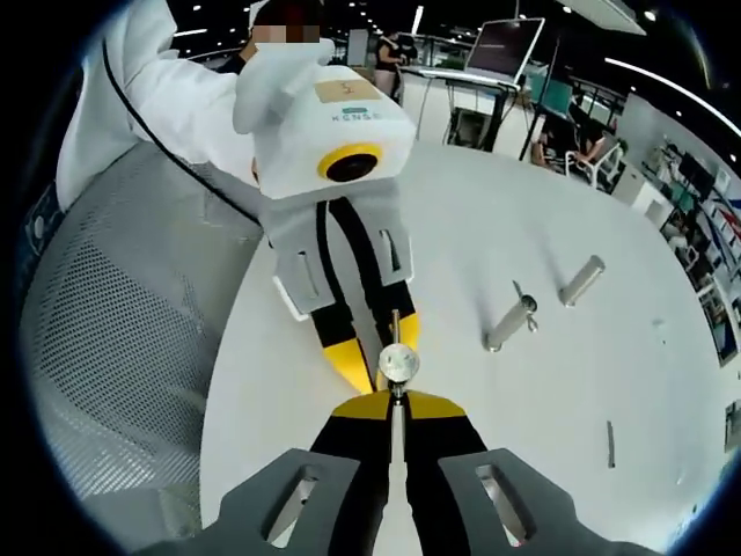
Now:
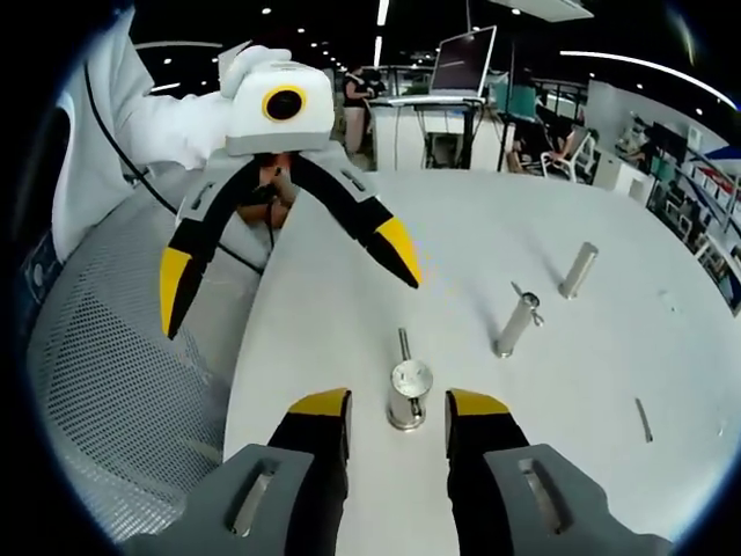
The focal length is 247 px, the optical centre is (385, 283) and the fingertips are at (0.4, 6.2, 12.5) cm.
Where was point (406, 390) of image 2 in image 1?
[391, 373]
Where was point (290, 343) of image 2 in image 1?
[284, 303]
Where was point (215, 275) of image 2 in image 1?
[215, 218]
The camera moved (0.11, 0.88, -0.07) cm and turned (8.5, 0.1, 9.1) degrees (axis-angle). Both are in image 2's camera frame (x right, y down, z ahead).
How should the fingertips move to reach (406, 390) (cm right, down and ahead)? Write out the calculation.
In image 1: (391, 373)
Lens distortion: too large to triangulate
Estimated depth ≈ 10.1 cm
Right of the camera ≈ 0.9 cm
Down from the camera ≈ 4.7 cm
Offset = (right, down, depth) − fingertips = (0.9, 4.7, 10.1) − (0.4, 6.2, 12.5) = (0.5, -1.5, -2.4) cm
Would closing now pinch that exact spot? maybe
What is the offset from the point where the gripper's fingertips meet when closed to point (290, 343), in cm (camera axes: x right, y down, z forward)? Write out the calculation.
In image 1: (284, 303)
Lens distortion: too large to triangulate
Estimated depth ≈ 19.3 cm
Right of the camera ≈ -8.0 cm
Down from the camera ≈ 5.0 cm
Offset = (right, down, depth) − fingertips = (-8.0, 5.0, 19.3) − (0.4, 6.2, 12.5) = (-8.4, -1.2, 6.8) cm
Would closing now pinch that exact spot? no
